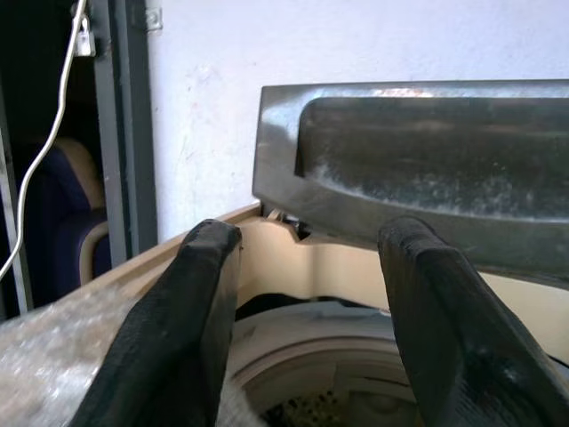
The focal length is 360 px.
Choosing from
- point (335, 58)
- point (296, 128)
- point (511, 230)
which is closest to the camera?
point (511, 230)

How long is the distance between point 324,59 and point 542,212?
1.248ft

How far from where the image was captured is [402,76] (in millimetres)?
537

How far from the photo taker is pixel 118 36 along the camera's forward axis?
69.8cm

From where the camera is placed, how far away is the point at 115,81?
0.704m

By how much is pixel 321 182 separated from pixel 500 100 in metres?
0.196

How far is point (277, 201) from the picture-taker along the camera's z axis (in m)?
0.468

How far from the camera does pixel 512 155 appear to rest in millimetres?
337

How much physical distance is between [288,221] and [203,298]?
1.312 feet

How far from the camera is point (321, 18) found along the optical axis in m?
0.556

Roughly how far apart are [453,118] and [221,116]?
431mm

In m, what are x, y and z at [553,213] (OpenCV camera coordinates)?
(0.241, 0.006, 0.325)

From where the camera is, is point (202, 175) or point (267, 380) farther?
point (202, 175)

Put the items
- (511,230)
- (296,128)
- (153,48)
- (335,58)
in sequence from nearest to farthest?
1. (511,230)
2. (296,128)
3. (335,58)
4. (153,48)

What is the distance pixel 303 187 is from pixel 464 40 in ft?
0.965

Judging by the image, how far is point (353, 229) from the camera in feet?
1.373

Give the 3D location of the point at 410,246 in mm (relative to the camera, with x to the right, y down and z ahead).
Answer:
(27, 9, 79)

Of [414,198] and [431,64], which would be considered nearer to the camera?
[414,198]

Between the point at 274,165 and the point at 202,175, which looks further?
the point at 202,175

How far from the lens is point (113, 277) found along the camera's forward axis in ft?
0.942

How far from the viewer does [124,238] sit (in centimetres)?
78.7

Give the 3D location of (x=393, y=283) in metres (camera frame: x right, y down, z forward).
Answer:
(0.026, 0.018, 0.088)

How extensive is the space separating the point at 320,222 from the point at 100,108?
0.541 meters
